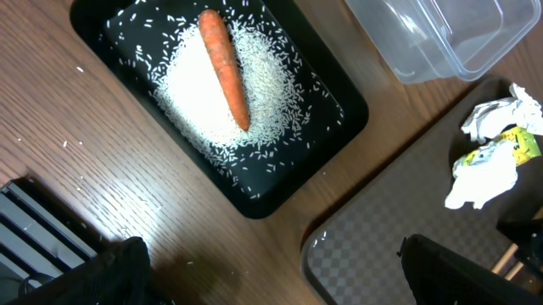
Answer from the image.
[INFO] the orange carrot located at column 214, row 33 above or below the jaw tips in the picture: above
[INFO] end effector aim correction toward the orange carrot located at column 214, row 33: left 61mm; up 59mm
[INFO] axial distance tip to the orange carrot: 234mm
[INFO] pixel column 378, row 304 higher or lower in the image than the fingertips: lower
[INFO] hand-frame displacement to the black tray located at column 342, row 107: right 85mm; down 27mm; forward 262mm
